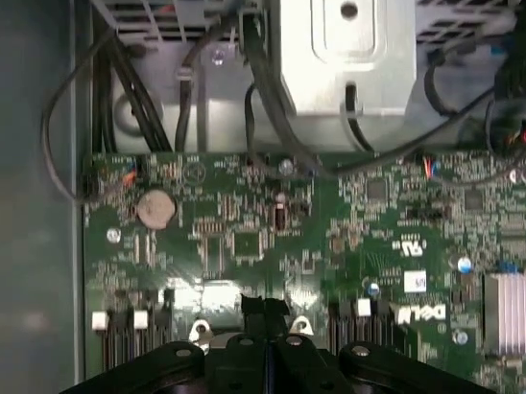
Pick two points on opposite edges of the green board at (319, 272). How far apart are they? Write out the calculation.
Actual span ≈ 23.1 cm
Edges: (85, 268), (487, 275)
Span in the image = sqrt((487 - 85)^2 + (275 - 268)^2) = 402 px
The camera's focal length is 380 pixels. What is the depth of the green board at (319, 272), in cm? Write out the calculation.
Depth = focal length * actual span / span in the image = 380 * 23.1 / 402 = 21.8 cm
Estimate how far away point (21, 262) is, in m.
0.147
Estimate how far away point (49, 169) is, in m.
0.167
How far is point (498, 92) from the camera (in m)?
0.175
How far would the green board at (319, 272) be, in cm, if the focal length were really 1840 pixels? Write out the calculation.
Depth = focal length * actual span / span in the image = 1840 * 23.1 / 402 = 105.7 cm
